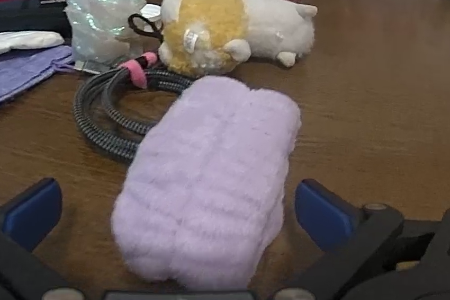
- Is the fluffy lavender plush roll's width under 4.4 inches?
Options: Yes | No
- Yes
